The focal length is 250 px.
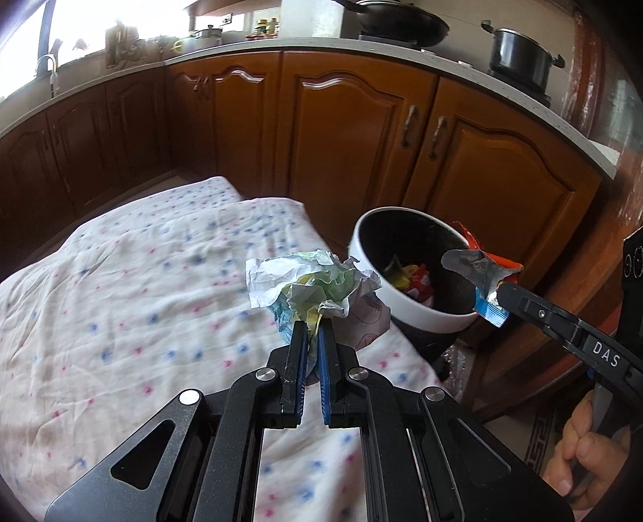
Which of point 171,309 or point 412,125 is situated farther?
point 412,125

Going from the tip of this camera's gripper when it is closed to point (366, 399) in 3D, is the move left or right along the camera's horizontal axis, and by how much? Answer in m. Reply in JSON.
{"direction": "right", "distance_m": 0.018}

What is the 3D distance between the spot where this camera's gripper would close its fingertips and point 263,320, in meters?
0.11

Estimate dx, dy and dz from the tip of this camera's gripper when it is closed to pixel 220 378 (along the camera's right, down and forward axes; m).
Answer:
(-0.073, 0.061, 0.051)

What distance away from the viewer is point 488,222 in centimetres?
47.9

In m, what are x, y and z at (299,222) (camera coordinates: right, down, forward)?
(-0.013, -0.056, 0.338)

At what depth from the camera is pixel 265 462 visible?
138 mm

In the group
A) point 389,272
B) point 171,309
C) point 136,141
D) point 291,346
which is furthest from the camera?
point 136,141

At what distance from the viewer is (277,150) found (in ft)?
2.53

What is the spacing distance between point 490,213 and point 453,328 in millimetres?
411

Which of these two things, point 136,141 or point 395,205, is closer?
point 395,205

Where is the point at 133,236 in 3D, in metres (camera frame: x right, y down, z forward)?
(-0.244, -0.037, 0.280)

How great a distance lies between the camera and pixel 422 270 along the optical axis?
0.36 meters

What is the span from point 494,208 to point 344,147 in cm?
42.2

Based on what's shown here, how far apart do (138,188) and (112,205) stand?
194 mm

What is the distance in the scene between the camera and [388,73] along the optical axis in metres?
0.42

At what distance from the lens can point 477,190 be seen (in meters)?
0.46

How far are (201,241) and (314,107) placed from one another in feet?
1.75

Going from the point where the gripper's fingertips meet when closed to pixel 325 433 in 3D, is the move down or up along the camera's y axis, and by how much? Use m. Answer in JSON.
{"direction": "down", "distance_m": 0.097}

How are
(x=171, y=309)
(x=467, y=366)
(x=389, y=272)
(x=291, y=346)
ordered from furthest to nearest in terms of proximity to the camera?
(x=467, y=366) > (x=389, y=272) > (x=171, y=309) > (x=291, y=346)

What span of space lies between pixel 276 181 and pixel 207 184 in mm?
385

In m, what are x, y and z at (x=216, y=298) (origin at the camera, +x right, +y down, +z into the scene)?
(-0.093, 0.035, 0.236)

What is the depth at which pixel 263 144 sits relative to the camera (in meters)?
0.80

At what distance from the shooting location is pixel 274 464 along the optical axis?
0.14 metres

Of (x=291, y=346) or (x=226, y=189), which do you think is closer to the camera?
(x=291, y=346)

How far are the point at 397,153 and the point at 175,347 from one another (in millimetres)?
593

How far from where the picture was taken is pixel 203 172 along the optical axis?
1.14 m
